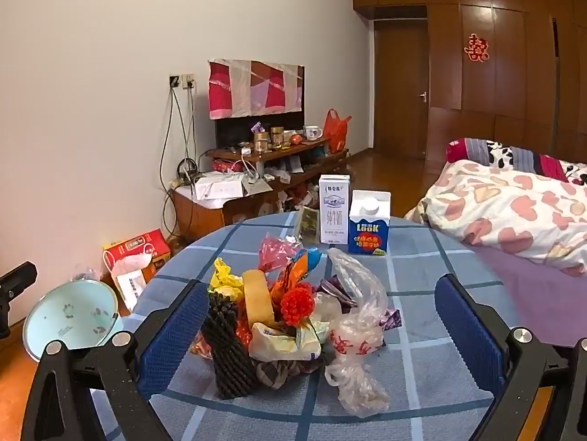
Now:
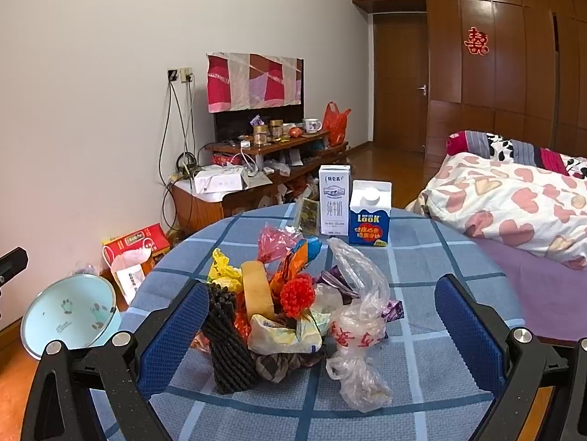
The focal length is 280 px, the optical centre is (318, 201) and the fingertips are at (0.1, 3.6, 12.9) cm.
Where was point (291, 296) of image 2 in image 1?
[291, 305]
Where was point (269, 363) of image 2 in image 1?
[270, 370]
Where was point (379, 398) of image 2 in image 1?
[377, 404]
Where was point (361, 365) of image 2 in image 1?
[359, 372]
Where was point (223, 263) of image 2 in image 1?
[225, 272]
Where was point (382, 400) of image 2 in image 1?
[379, 405]
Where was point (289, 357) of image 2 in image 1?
[289, 364]
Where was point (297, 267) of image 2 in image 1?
[297, 276]
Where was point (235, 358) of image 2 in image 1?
[237, 364]
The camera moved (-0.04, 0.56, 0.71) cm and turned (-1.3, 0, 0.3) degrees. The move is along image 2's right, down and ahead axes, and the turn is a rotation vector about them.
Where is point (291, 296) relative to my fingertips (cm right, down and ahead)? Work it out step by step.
Same point in image 1: (291, 305)
Lens distortion: small
With the camera's turn undone = (291, 305) rotated by (1.3, 0, -0.3) degrees = (292, 298)
Parallax in y = 298 - 296 = 2 px, too small to triangulate
Estimated depth: about 25.9 cm
Right of the camera: about -2.7 cm
Down from the camera: about 9.2 cm
Offset = (right, down, depth) - fingertips = (-2.7, 9.2, 25.9) - (0.1, 3.6, 12.9) = (-2.8, 5.6, 13.0) cm
Between the fingers? no
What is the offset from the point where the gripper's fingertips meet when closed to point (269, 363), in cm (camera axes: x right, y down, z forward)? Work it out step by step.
Same point in image 1: (270, 370)
Lens distortion: too large to triangulate
Estimated depth: about 23.9 cm
Right of the camera: about -4.8 cm
Down from the camera: about 16.0 cm
Offset = (right, down, depth) - fingertips = (-4.8, 16.0, 23.9) - (0.1, 3.6, 12.9) = (-4.9, 12.4, 11.0) cm
Between the fingers? no
